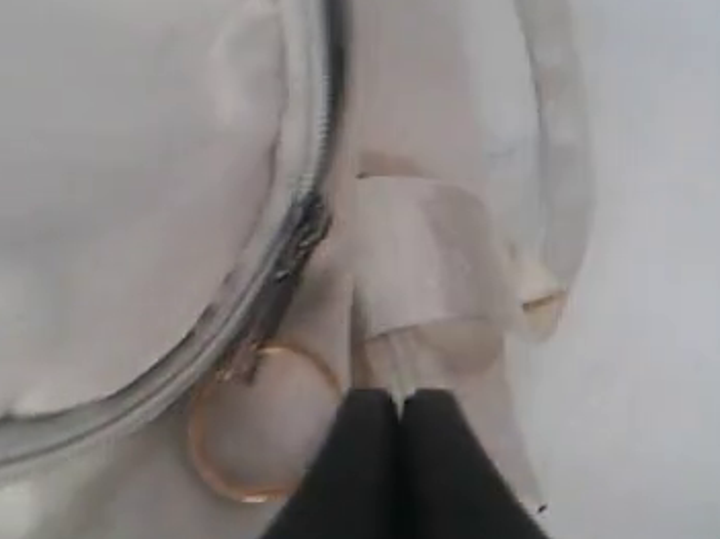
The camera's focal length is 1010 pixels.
point (684,64) camera range: 41.3 centimeters
point (450,509) camera distance: 8.9 centimeters
point (337,386) observed depth: 22.9 centimeters
farther of point (425,402) and point (513,39): Point (513,39)
shallower of point (403,451) and point (632,378): Point (403,451)
